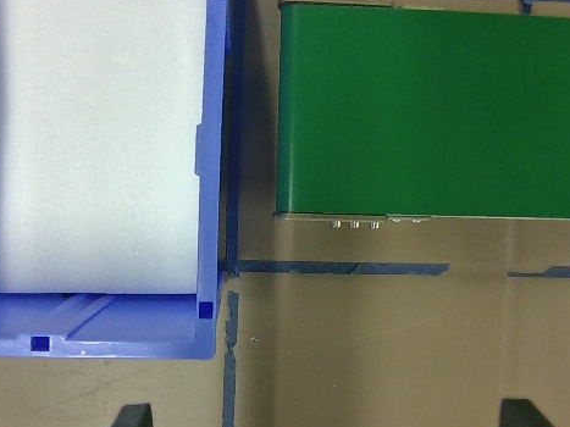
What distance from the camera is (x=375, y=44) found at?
1.330 feet

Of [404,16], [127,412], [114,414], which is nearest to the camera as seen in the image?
[127,412]

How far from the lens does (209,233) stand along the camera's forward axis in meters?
0.337

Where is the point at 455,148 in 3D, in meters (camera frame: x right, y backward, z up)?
(0.124, -0.412, 0.048)

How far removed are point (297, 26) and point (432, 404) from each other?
0.331m

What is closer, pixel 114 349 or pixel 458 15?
pixel 114 349

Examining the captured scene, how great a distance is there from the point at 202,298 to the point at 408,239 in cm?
21.4

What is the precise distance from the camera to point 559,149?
41.7cm

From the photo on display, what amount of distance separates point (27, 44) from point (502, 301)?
1.433ft

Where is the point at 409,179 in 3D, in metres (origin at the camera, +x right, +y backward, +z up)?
(0.090, -0.410, 0.024)

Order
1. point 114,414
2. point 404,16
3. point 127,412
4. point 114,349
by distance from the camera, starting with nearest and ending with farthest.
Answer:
point 127,412 < point 114,349 < point 404,16 < point 114,414

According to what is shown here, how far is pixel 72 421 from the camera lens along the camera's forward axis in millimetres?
469

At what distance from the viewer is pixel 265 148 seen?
471 millimetres

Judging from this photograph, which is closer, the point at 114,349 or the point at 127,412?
the point at 127,412

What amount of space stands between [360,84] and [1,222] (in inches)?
11.32

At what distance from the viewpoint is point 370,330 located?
481 mm

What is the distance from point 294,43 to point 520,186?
0.639ft

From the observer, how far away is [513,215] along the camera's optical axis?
1.365 feet

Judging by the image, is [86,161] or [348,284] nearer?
[86,161]

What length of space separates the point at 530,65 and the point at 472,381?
0.866 ft

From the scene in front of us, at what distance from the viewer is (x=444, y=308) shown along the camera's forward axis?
484mm

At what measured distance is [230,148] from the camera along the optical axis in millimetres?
469

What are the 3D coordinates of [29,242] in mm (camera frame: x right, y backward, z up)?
(-194, -428, -22)
